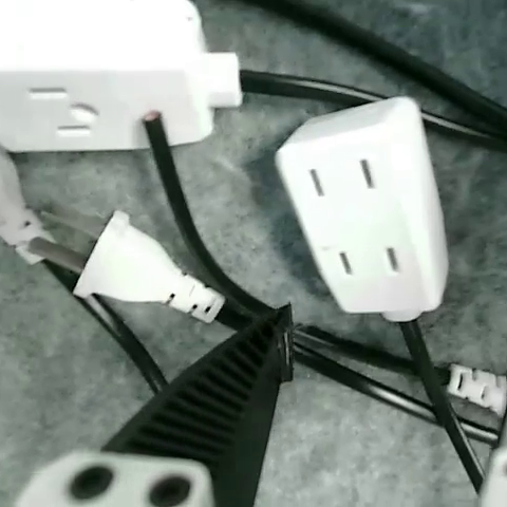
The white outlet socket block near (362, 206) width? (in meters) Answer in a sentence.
The white outlet socket block near (362, 206) measures 0.036 m across.
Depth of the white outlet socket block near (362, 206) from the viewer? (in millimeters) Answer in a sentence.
From where the picture was taken, the white outlet socket block near (362, 206) is about 108 mm away.
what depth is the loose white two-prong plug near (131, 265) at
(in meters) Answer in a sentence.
From where the picture was taken, the loose white two-prong plug near (131, 265) is about 0.132 m away.
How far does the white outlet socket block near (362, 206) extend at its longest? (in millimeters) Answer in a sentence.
The true length of the white outlet socket block near (362, 206), not its pixel size, is 60 mm.
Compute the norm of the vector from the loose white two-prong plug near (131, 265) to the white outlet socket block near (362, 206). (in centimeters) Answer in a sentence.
The distance of the loose white two-prong plug near (131, 265) from the white outlet socket block near (362, 206) is about 6.8 cm.
